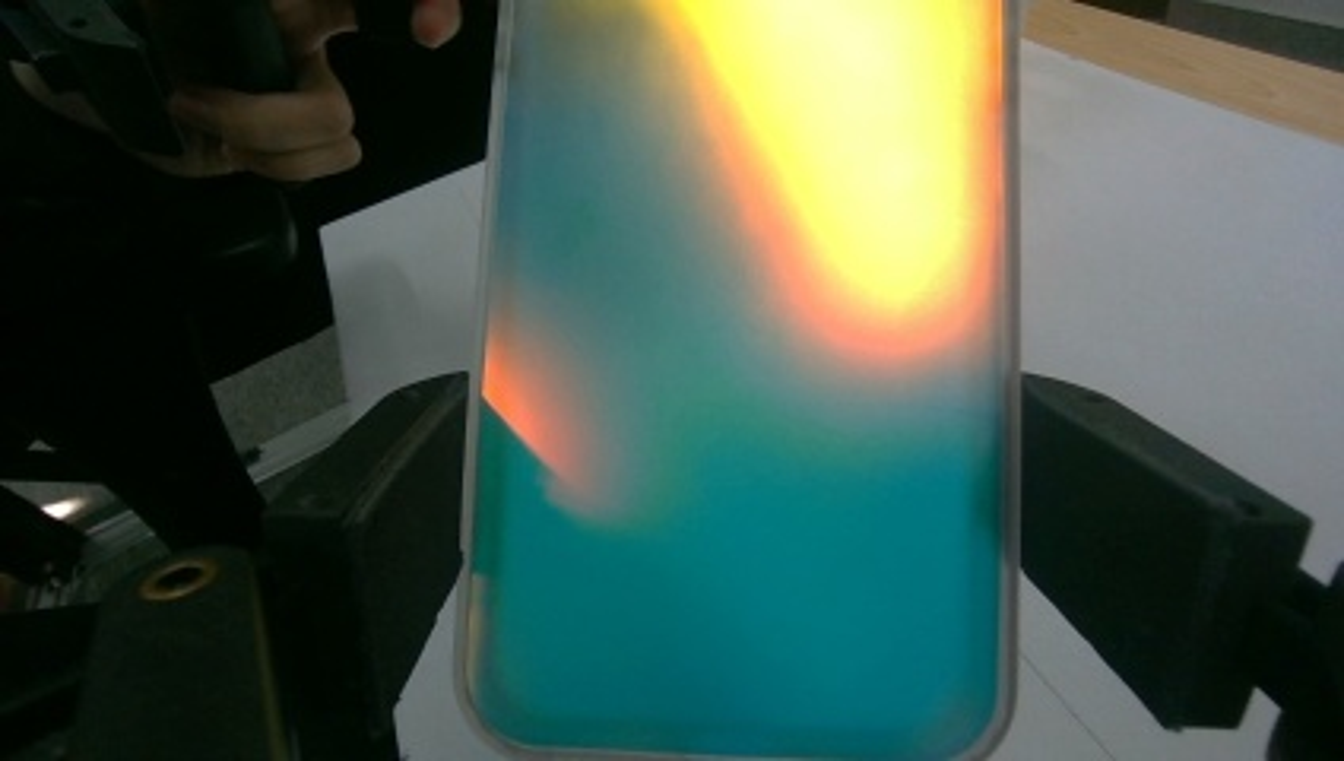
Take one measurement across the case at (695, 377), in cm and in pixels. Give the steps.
True size ≈ 6.3 cm
Endpoints: (483, 375), (1015, 381)
Apparent size = √((1015 − 483)² + (381 − 375)²) = 532 px
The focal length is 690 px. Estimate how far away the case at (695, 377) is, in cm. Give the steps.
Depth = focal length × true size ÷ apparent size = 690 × 6.3 ÷ 532 = 8.2 cm
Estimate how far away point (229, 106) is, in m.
0.212
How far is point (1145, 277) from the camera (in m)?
0.310
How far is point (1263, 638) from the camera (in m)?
0.062
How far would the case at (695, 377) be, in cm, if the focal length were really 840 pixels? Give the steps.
Depth = focal length × true size ÷ apparent size = 840 × 6.3 ÷ 532 = 9.9 cm
